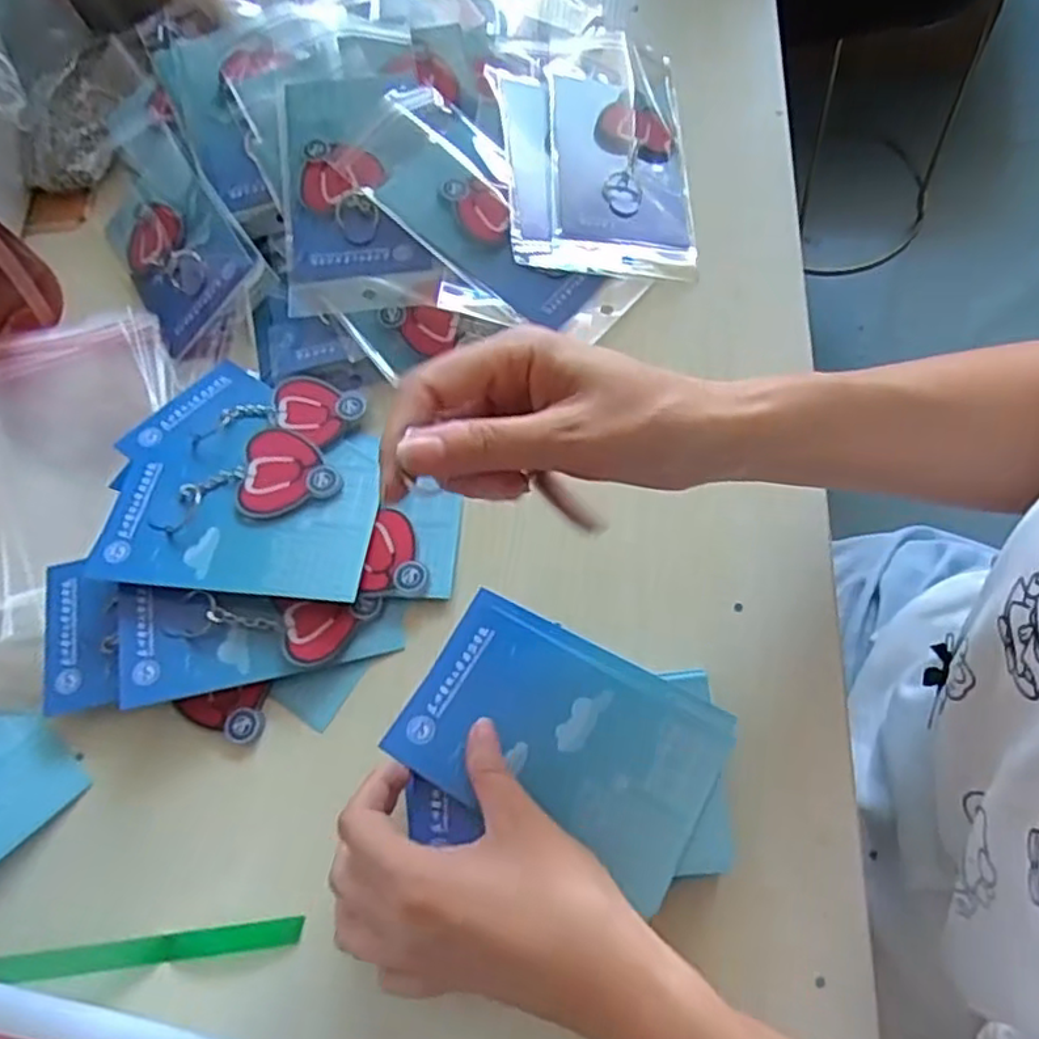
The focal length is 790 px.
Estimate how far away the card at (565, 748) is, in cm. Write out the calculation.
Edges: (437, 658), (701, 819)
Real size ≈ 13.7 cm
Apparent size = √((701 - 437)² + (819 - 658)²) = 309 px
Depth = focal length · real size / apparent size = 790 · 13.7 / 309 = 35.0 cm
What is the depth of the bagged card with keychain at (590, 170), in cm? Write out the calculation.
Edges: (598, 31), (597, 274)
Real size ≈ 15.7 cm
Apparent size = √((598 - 597)² + (274 - 31)²) = 243 px
Depth = focal length · real size / apparent size = 790 · 15.7 / 243 = 51.0 cm
